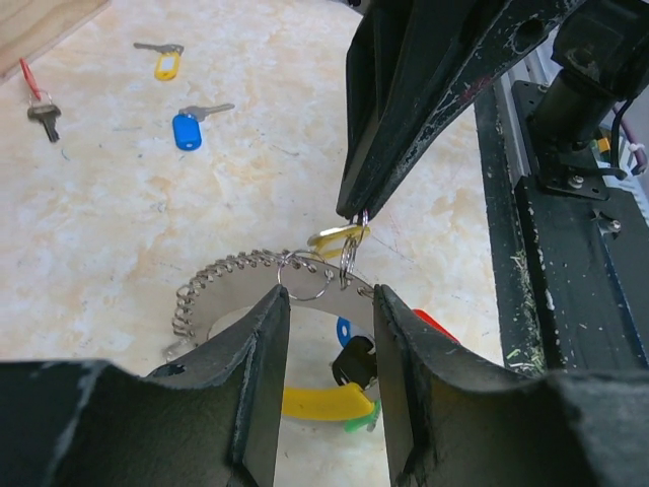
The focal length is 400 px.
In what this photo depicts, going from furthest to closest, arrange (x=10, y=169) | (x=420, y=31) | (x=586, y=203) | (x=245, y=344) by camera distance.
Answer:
(x=586, y=203)
(x=10, y=169)
(x=420, y=31)
(x=245, y=344)

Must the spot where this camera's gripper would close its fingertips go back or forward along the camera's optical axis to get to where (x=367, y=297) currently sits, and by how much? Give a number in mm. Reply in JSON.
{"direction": "forward", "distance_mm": 22}

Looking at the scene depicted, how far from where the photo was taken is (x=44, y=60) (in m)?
0.394

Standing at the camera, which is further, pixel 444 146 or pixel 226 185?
pixel 444 146

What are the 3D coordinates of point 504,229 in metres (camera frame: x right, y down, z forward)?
(0.162, -0.013, 0.366)

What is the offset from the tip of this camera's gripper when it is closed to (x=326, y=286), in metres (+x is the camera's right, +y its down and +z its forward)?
(-0.003, 0.000, 0.028)

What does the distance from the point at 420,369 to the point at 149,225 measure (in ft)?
0.867

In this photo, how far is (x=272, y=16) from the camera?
52.3cm

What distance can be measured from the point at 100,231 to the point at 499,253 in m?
0.320

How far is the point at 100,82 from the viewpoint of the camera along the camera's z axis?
38.6 cm

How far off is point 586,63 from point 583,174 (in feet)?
0.337

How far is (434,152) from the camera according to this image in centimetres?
39.4

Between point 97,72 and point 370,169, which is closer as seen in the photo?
point 370,169

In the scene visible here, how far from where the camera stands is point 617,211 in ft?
1.209

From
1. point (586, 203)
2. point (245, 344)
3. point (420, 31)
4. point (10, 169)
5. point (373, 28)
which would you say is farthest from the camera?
point (586, 203)

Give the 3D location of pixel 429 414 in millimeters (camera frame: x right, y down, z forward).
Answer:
(16, 28, 65)

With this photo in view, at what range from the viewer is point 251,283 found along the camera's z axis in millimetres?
196

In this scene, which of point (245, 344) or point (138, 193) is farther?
point (138, 193)

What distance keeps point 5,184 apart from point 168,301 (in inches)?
6.55

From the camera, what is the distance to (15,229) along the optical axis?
10.73 inches

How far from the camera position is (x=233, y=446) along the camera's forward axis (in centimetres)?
6.9

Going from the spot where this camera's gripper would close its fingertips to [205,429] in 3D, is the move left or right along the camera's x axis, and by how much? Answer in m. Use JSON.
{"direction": "left", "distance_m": 0.018}

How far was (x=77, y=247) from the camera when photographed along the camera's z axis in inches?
10.69

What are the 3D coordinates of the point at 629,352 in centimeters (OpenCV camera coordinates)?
(21.5, 7.8, 28.1)

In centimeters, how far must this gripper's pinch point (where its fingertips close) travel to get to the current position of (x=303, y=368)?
11.2

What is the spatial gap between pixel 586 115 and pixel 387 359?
39.2 cm

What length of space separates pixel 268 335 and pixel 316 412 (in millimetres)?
126
